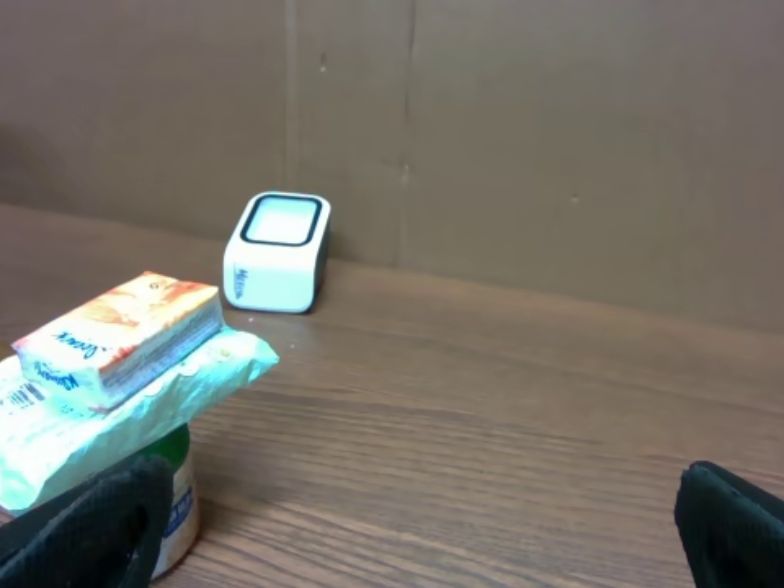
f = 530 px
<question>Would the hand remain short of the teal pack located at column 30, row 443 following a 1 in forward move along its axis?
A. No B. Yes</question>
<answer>B</answer>
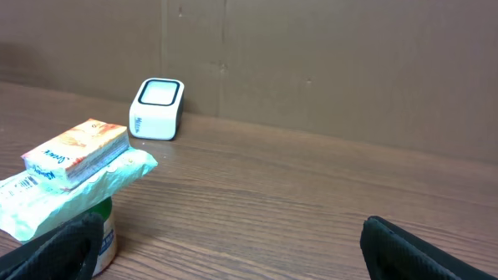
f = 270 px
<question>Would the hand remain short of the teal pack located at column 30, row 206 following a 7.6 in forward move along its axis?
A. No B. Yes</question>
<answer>A</answer>
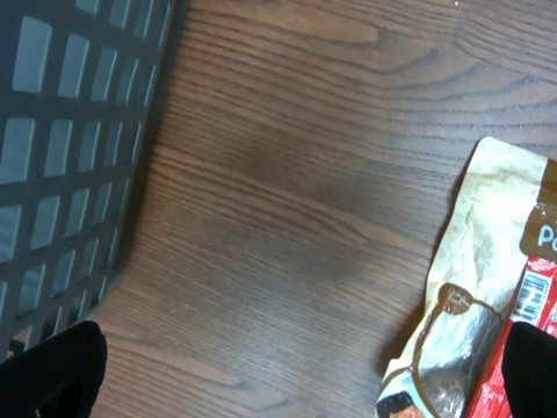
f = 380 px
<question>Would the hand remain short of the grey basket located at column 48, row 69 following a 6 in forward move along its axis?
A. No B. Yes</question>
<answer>A</answer>
